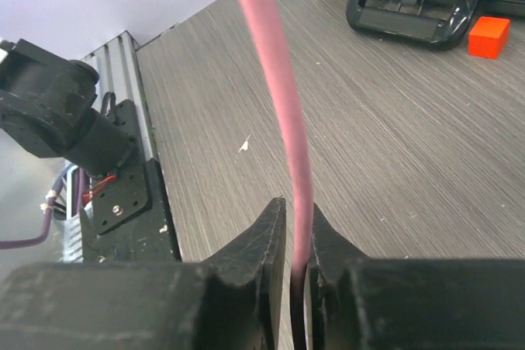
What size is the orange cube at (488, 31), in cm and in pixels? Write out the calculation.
True span ≈ 3.3 cm
Opposite edges: (484, 56), (491, 17)
Apparent span = √((491 − 484)² + (56 − 17)²) = 40 px
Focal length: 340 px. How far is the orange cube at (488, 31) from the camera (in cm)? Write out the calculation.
Distance = focal length × true span / apparent span = 340 × 3.3 / 40 = 28.1 cm
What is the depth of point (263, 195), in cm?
31.7
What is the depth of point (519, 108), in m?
0.273
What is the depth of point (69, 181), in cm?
43.1
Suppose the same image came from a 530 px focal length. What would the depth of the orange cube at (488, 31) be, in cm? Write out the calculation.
Distance = focal length × true span / apparent span = 530 × 3.3 / 40 = 43.7 cm
